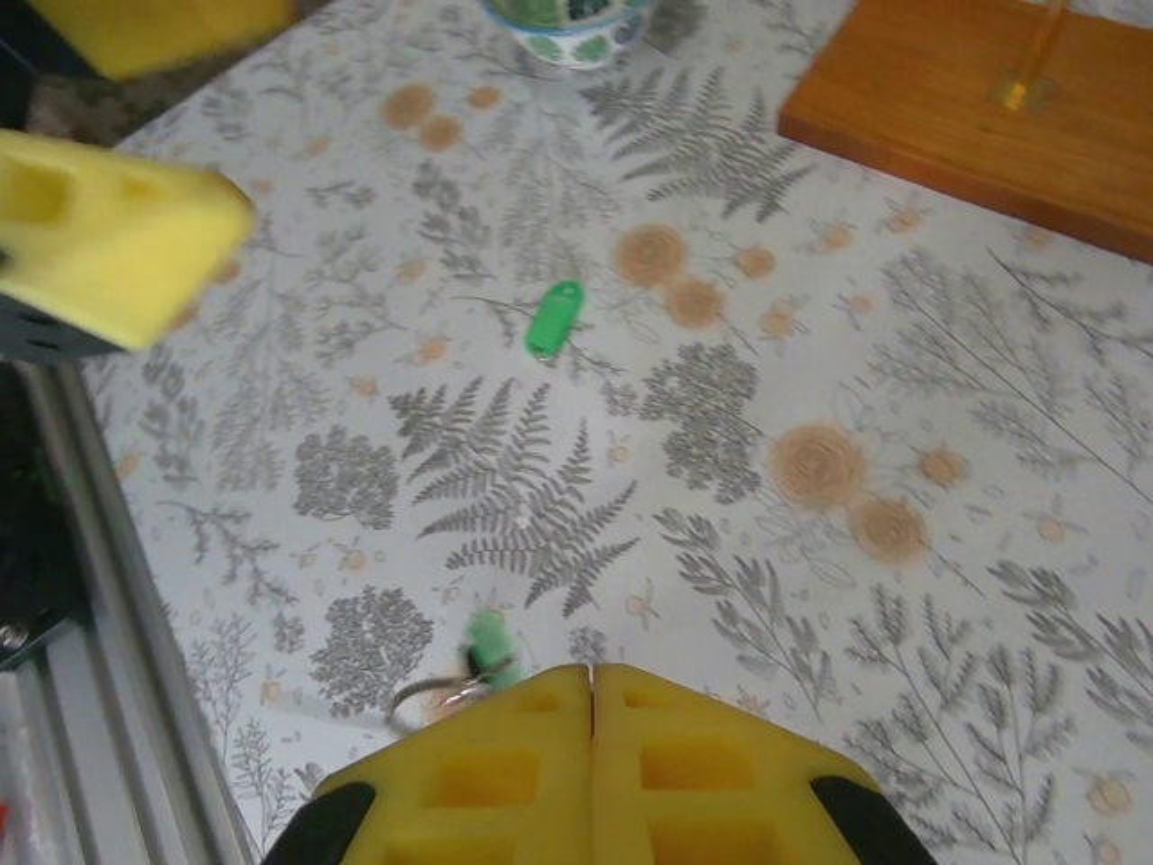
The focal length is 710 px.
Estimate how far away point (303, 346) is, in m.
0.41
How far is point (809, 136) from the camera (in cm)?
38.6
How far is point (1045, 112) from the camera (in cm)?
34.8
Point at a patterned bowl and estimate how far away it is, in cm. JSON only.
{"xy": [579, 35], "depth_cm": 39.4}
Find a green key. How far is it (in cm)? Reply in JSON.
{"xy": [559, 310], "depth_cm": 38.2}
